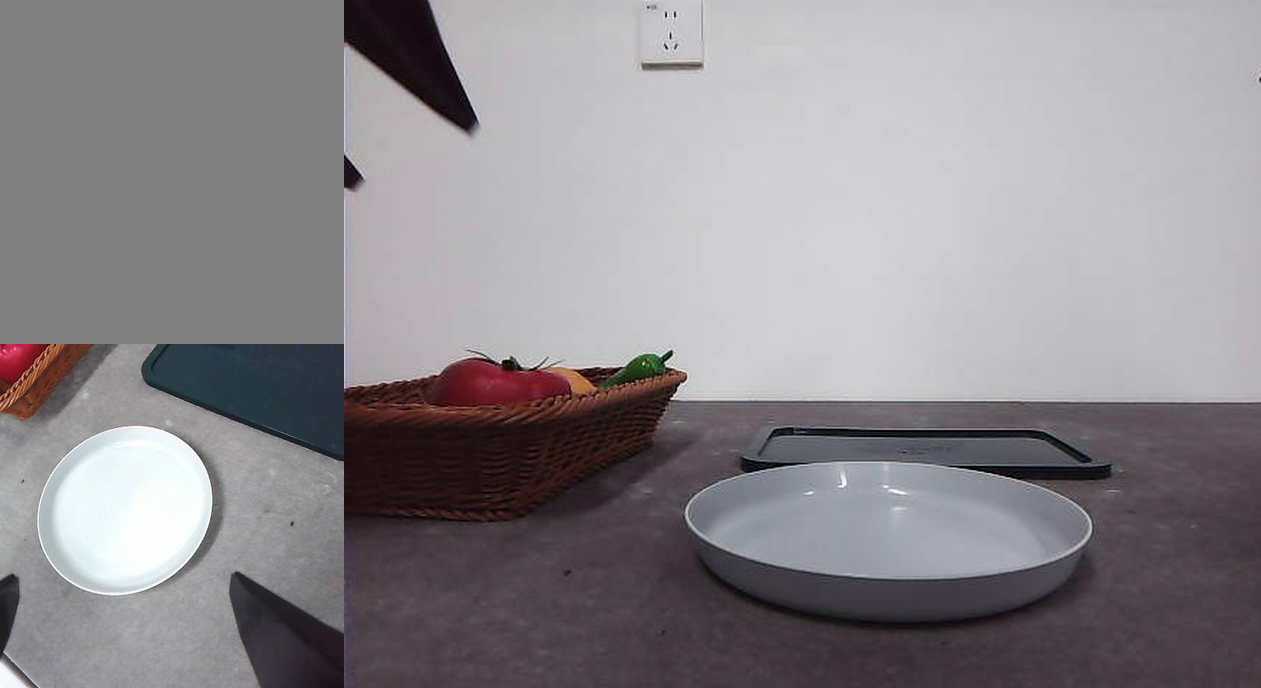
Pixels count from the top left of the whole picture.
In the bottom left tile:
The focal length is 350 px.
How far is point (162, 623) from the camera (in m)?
0.32
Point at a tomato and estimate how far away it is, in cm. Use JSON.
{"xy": [11, 346], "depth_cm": 44.7}
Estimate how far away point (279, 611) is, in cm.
9.2
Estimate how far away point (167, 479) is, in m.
0.37
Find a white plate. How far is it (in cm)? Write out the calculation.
Position in the image: (125, 510)
Edges: (37, 533), (211, 489)
Apparent size = √((211 - 37)² + (533 - 489)²) = 179 px
True size ≈ 18.5 cm
Depth = focal length × true size / apparent size = 350 × 18.5 / 179 = 36.2 cm
